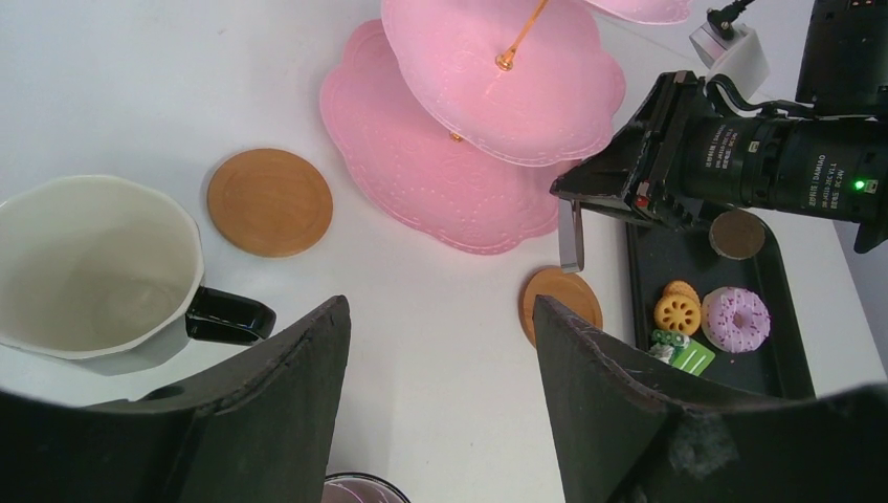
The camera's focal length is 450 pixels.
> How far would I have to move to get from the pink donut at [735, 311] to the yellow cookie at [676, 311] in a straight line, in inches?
2.7 in
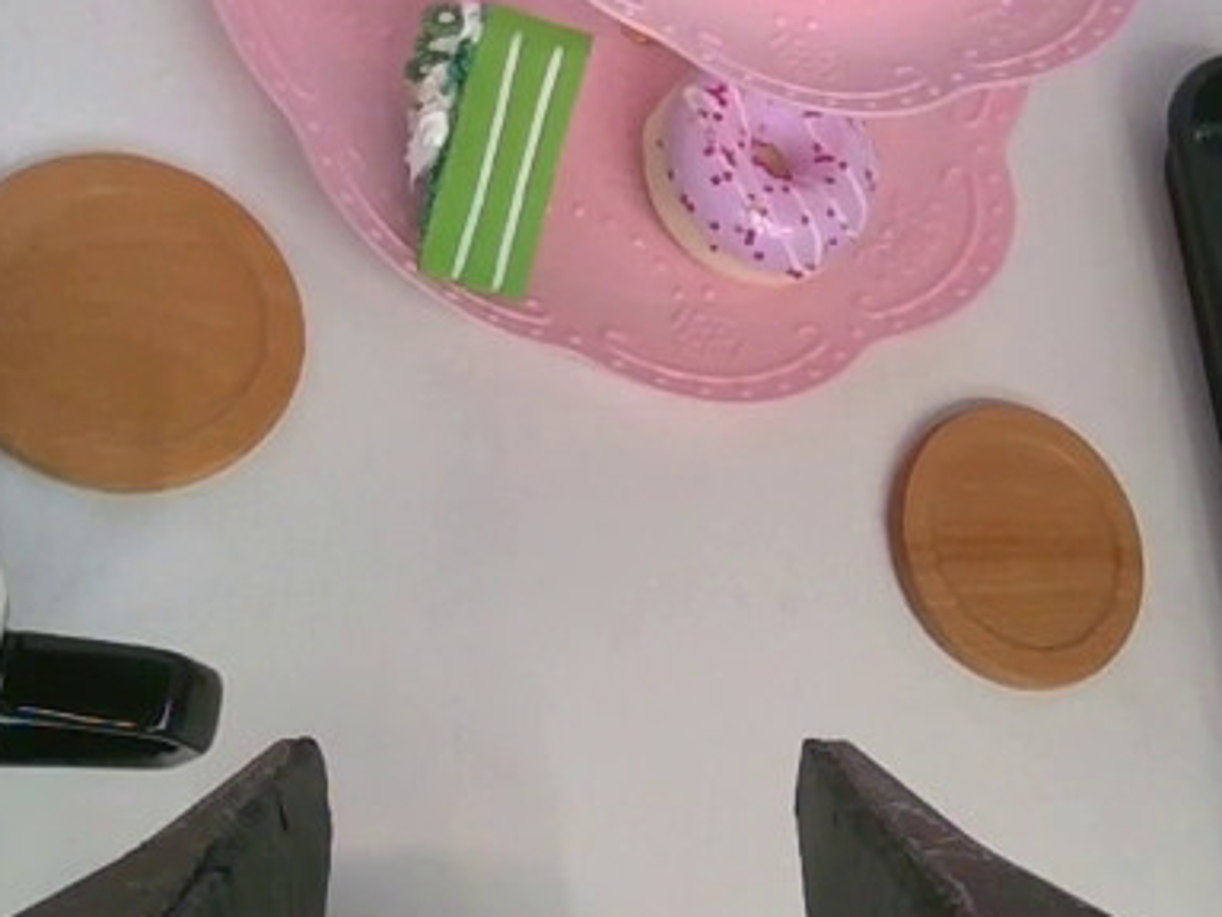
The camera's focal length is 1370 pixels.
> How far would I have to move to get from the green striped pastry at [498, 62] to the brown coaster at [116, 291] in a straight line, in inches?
4.4 in
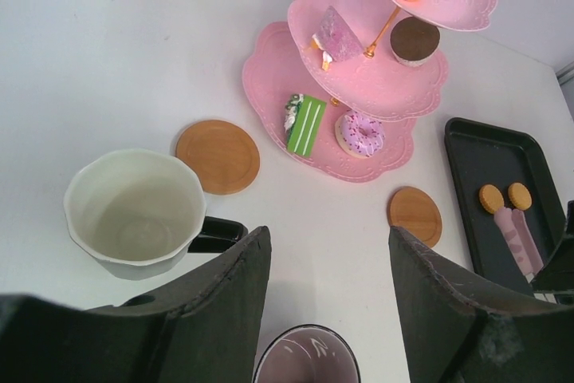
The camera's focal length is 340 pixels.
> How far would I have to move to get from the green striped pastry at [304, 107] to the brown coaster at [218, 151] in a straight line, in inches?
4.4 in
